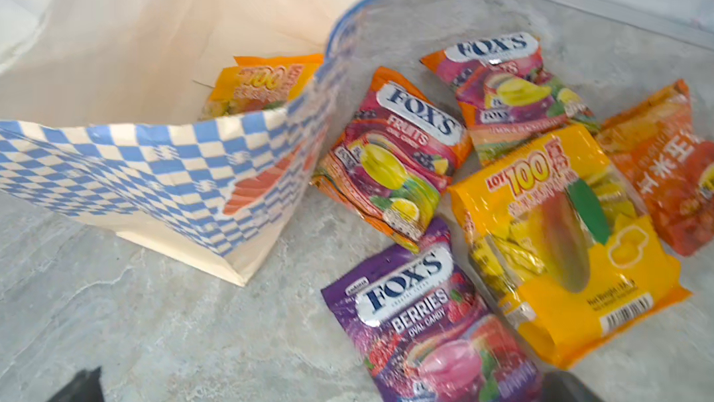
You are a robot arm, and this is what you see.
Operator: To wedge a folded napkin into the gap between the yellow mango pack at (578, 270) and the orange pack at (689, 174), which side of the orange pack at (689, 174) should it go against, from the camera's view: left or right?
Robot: left
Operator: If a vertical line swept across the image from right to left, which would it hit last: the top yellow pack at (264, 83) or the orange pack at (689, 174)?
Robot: the top yellow pack
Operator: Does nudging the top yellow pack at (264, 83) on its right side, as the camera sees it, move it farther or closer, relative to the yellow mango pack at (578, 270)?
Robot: farther
